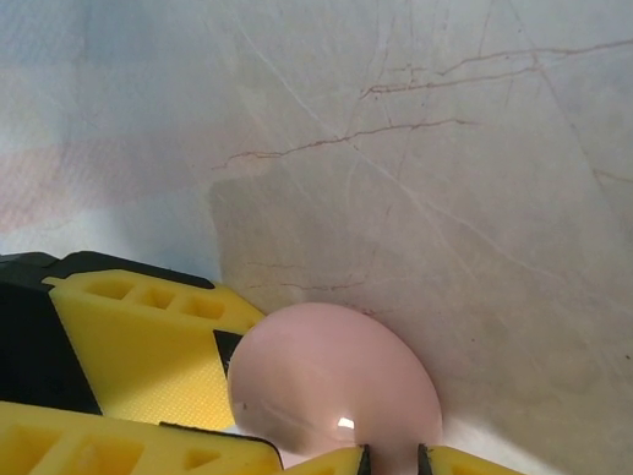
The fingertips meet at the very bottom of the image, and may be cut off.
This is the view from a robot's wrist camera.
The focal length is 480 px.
| finger-to-round pink puck seen at (331, 380) gap | 2.1 cm |
